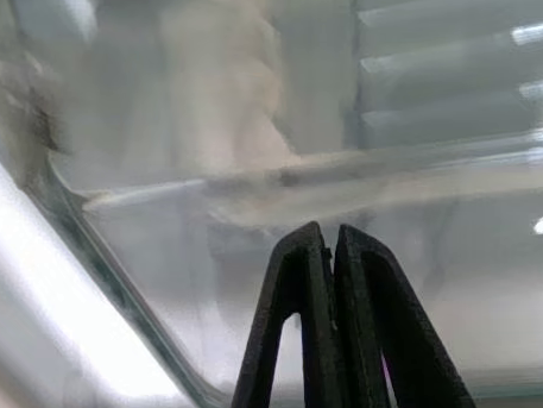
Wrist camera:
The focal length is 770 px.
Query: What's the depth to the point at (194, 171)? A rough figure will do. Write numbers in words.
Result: twenty centimetres
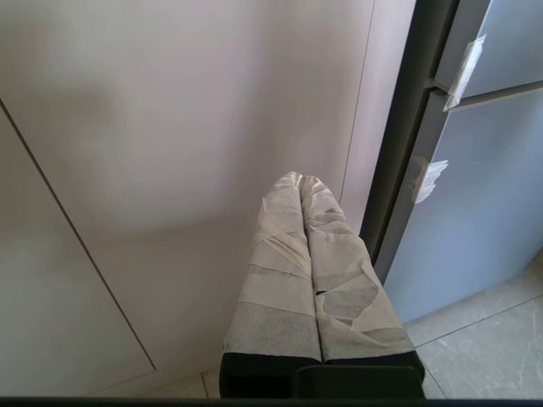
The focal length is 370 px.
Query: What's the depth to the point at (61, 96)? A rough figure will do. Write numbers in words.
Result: forty centimetres
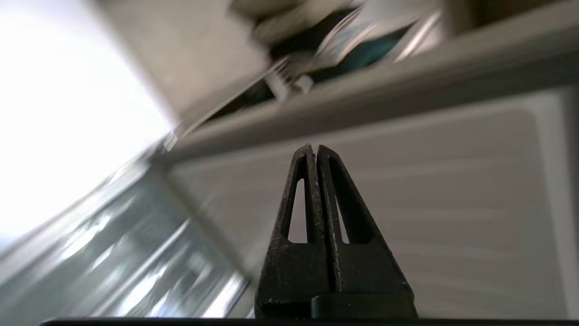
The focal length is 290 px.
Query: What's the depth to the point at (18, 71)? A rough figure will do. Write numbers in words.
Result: thirty-nine centimetres
